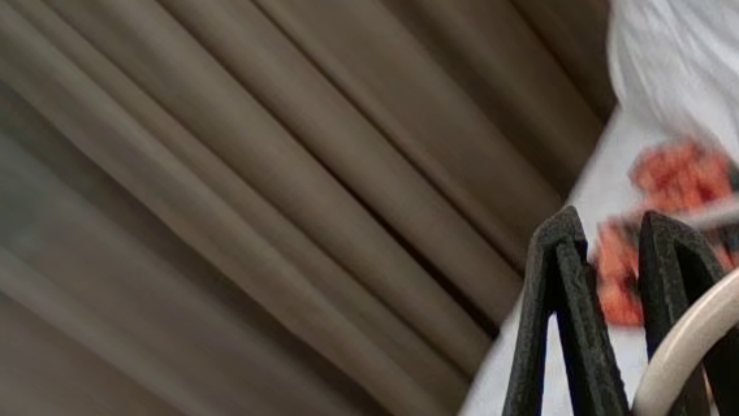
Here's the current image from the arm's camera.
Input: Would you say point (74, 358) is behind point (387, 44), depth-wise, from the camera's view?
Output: Nope.
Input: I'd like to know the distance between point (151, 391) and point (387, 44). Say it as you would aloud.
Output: Three feet.
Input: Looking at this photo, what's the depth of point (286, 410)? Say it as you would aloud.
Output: Five feet.
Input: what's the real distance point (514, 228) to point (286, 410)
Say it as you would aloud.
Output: Two feet.
